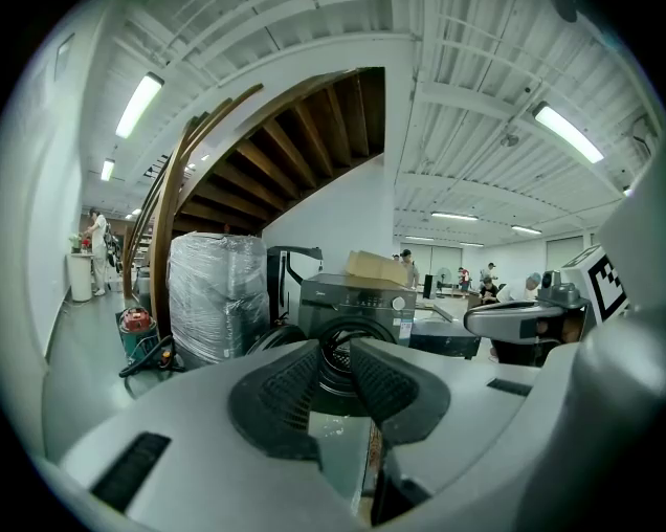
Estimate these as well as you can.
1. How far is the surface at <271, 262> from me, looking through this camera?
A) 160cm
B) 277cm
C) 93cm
A)
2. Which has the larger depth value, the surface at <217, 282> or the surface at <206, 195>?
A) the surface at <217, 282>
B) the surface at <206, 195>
B)
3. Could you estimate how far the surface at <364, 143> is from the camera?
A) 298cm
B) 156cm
B)
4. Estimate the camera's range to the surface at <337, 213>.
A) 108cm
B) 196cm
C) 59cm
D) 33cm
B)
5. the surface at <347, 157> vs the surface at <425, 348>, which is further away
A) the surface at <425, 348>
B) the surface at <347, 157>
B)
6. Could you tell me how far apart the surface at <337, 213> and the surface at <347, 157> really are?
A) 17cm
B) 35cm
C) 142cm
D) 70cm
D)
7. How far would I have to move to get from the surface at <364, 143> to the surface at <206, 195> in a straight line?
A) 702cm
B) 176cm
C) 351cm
B)
